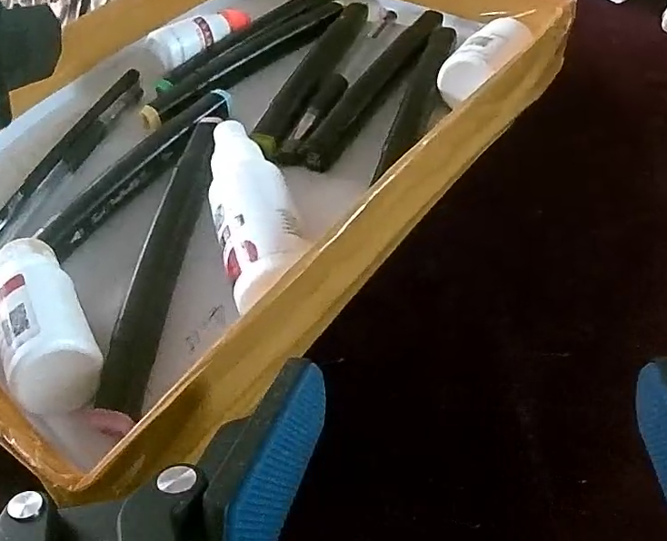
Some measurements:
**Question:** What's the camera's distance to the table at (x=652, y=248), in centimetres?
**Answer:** approx. 19.3 cm

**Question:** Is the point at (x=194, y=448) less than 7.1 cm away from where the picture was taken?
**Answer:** no

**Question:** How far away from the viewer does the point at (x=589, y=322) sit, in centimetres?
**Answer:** approx. 17.7 cm

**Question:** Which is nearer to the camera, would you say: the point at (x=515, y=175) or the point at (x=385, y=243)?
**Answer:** the point at (x=385, y=243)

